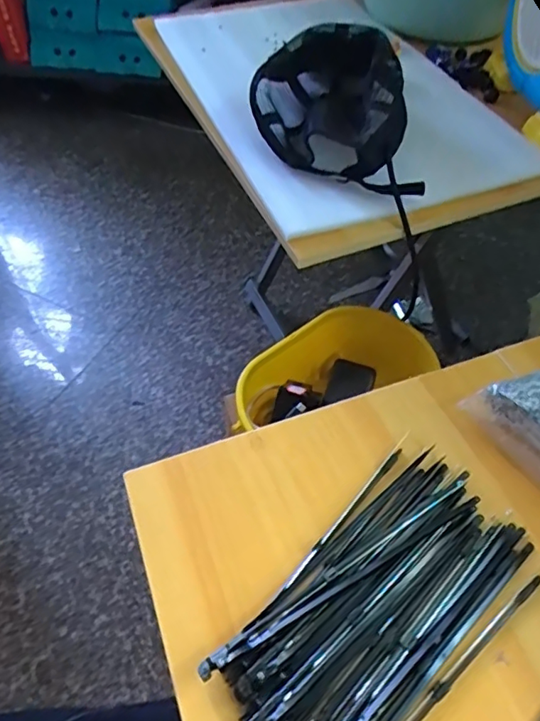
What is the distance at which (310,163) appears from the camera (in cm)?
55.8

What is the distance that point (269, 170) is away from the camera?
1.886 ft

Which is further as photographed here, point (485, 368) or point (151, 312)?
point (151, 312)

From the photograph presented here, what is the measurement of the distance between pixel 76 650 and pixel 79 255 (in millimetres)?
833

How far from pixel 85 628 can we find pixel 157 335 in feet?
1.827

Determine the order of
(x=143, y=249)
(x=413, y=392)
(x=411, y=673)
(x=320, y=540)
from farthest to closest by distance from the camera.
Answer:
(x=143, y=249) > (x=413, y=392) > (x=320, y=540) > (x=411, y=673)

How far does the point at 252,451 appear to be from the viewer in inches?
14.70

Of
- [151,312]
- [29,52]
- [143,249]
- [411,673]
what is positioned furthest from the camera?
[29,52]

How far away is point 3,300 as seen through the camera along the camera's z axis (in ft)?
3.812

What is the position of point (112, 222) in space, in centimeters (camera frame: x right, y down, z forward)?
(-38.3, -33.7, 132.6)

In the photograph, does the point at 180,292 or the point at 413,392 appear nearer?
the point at 413,392

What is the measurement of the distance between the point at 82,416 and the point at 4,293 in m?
0.387

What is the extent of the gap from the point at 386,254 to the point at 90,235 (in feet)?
2.284

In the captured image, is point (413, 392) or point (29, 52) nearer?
point (413, 392)

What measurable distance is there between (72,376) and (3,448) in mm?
180

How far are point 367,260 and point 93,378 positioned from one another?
62.9cm

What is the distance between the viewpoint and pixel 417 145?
1.887ft

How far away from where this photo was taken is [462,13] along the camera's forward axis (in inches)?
29.28

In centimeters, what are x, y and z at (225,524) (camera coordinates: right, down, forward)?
(-2.8, 10.3, 34.3)

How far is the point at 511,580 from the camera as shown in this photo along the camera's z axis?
0.319 meters

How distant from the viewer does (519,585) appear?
317 millimetres

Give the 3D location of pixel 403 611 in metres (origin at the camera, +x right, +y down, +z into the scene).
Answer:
(0.075, 0.140, 0.304)

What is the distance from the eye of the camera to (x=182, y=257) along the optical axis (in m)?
1.260
